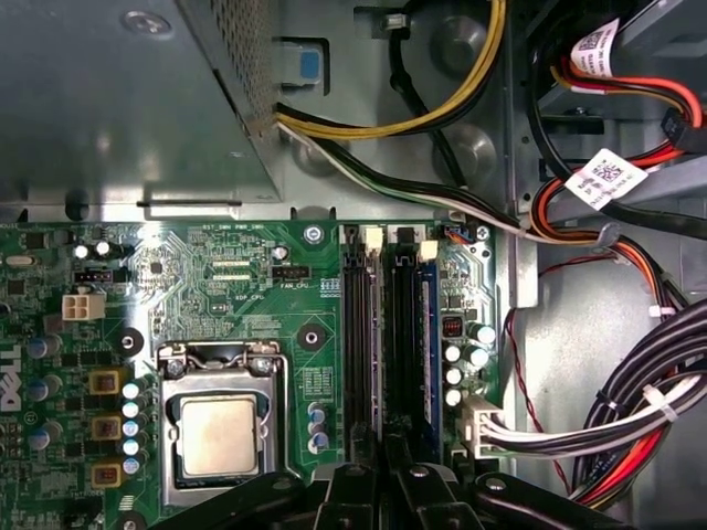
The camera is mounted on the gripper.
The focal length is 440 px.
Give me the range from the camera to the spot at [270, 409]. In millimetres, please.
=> approx. 177 mm
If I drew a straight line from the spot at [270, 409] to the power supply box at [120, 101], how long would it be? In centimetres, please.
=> approx. 13.1 cm
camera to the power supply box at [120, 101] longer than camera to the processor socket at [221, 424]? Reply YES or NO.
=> NO
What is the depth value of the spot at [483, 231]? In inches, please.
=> approx. 7.5 in
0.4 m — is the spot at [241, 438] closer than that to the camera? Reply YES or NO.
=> YES
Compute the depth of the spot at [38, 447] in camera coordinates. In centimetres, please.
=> approx. 17.3 cm
